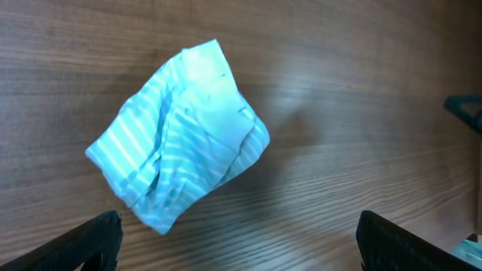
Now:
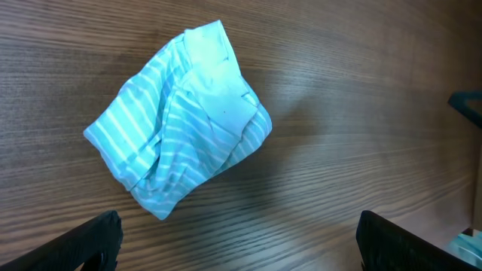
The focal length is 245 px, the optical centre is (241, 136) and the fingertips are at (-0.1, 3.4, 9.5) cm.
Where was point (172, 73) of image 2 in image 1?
[171, 91]
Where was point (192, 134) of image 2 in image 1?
[191, 150]
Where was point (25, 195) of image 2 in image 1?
[28, 214]
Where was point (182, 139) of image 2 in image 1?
[181, 155]
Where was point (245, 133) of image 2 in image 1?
[243, 147]
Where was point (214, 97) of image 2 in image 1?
[211, 113]
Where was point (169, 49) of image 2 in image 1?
[167, 68]
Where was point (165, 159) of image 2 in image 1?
[165, 176]
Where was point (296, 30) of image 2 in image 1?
[290, 45]
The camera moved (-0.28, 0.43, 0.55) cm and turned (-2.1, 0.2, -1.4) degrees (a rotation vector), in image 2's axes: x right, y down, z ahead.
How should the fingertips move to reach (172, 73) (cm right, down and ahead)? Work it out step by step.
Same point in image 1: (171, 91)
Lens distortion: small
With the camera's turn undone = (171, 91) rotated by (2.1, -0.2, 1.4) degrees = (171, 80)
Parallax in y = 80 − 73 = 7 px, too small to triangulate
Depth ≈ 19.5 cm
Right of the camera = (x − centre x) × depth / focal length = (172 − 241) × 19.5 / 245 = -5.5 cm
Down from the camera = (y − centre y) × depth / focal length = (73 − 136) × 19.5 / 245 = -5.0 cm
From the fingertips = (right, down, depth) − fingertips = (-5.5, -5.0, 19.5) − (-0.1, 3.4, 9.5) = (-5.4, -8.4, 10.0) cm
Between the fingers? no
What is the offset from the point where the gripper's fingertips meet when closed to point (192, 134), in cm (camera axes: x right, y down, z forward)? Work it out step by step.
Same point in image 1: (191, 150)
Lens distortion: small
With the camera's turn undone = (191, 150) rotated by (2.1, -0.2, 1.4) degrees = (190, 140)
Parallax in y = 140 − 134 = 6 px, too small to triangulate
Depth ≈ 20.3 cm
Right of the camera = (x − centre x) × depth / focal length = (192 − 241) × 20.3 / 245 = -4.1 cm
Down from the camera = (y − centre y) × depth / focal length = (134 − 136) × 20.3 / 245 = -0.2 cm
From the fingertips = (right, down, depth) − fingertips = (-4.1, -0.2, 20.3) − (-0.1, 3.4, 9.5) = (-4.0, -3.6, 10.8) cm
Between the fingers? no
